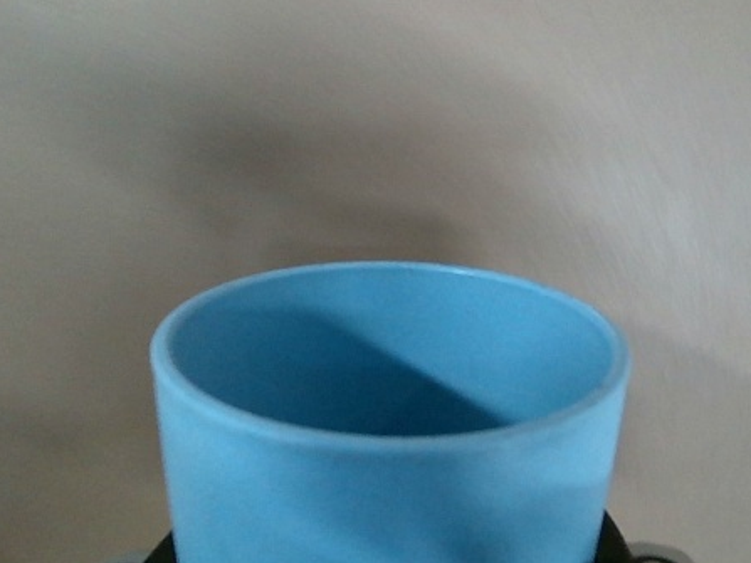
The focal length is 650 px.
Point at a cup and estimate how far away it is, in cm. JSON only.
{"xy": [348, 498], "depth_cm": 8.1}
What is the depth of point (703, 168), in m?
0.18
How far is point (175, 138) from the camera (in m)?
0.19
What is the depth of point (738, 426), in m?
0.19
